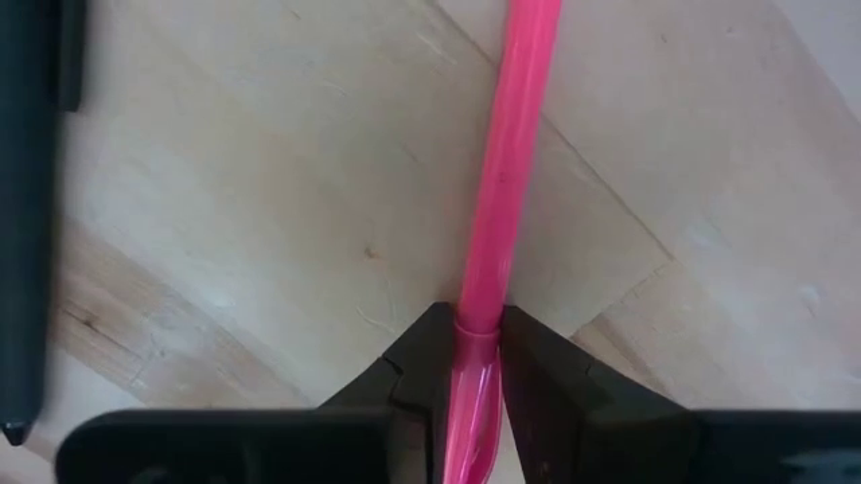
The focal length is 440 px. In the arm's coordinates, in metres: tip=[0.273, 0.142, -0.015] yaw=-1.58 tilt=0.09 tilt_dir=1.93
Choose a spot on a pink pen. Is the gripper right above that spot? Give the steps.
Pink pen: at (505, 175)
Where the gripper would land: (473, 319)
Gap right in the image: about 0.005 m
Gap up in the image: about 0.038 m
Image right, in the arm's axes = (cos(yaw), sin(yaw)) = (cos(-1.58), sin(-1.58)) = (-0.009, -1.000)
Image up, in the arm's axes = (-sin(yaw), cos(yaw)) = (1.000, -0.009)
Move = gap right * image right + gap up * image up = 0.005 * (-0.009, -1.000) + 0.038 * (1.000, -0.009) = (0.038, -0.005) m
New position = tip + move = (0.273, 0.142) + (0.038, -0.005) = (0.311, 0.137) m
Distance to move = sqrt(0.038^2 + (-0.005)^2) = 0.038 m
Lined up (within 0.02 m)? 0.038 >= 0.02, so no
